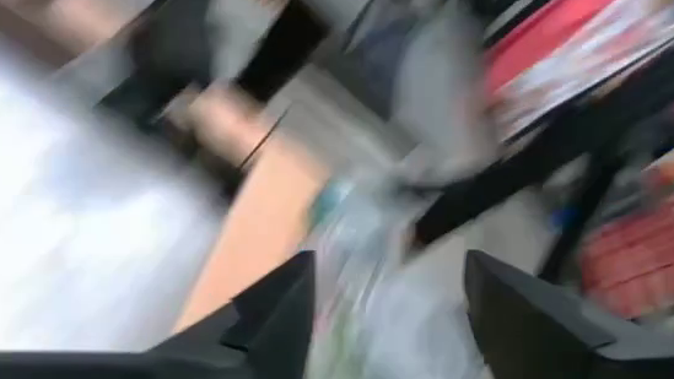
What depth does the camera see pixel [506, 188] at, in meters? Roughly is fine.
0.42
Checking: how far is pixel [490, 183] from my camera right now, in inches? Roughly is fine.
17
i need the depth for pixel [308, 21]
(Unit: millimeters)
718
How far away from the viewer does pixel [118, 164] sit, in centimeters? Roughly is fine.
46
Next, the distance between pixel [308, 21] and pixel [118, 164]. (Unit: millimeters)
426
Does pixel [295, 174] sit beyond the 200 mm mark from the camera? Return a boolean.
true
